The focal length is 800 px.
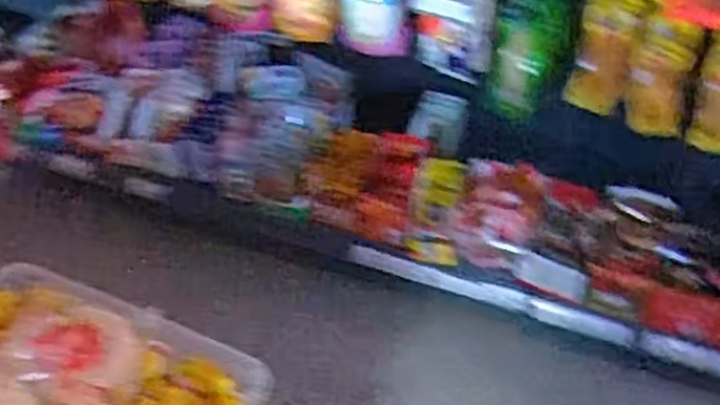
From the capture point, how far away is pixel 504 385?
1600 millimetres

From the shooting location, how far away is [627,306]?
58.78 inches

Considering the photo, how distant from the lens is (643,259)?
4.806 feet

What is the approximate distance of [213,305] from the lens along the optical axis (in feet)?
5.732

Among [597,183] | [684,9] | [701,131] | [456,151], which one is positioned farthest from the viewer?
[456,151]

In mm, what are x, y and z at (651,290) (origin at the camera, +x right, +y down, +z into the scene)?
(553, 167, 1486)

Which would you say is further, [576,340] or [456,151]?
[456,151]

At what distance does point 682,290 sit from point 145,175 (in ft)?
3.773

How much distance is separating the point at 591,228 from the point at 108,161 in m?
1.044

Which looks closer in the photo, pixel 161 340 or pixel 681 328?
pixel 161 340

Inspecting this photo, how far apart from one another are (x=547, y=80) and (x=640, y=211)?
0.977 ft

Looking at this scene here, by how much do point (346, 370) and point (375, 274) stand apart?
0.206 metres

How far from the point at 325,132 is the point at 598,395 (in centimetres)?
76.1

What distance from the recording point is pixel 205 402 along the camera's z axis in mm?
730

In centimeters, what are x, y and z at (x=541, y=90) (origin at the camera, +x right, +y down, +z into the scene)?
(33.0, -20.4, 144.0)

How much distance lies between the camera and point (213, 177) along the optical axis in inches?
69.15

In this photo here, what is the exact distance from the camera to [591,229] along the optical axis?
1491 mm

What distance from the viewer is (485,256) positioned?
1554mm

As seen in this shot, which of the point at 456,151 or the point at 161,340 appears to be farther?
the point at 456,151

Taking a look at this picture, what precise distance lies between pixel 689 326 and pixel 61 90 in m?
1.421

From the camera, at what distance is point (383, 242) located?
5.448ft

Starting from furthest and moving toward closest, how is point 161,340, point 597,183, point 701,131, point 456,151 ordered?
point 456,151, point 597,183, point 701,131, point 161,340

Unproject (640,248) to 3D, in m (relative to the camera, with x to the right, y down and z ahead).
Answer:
(0.524, 0.085, 1.462)
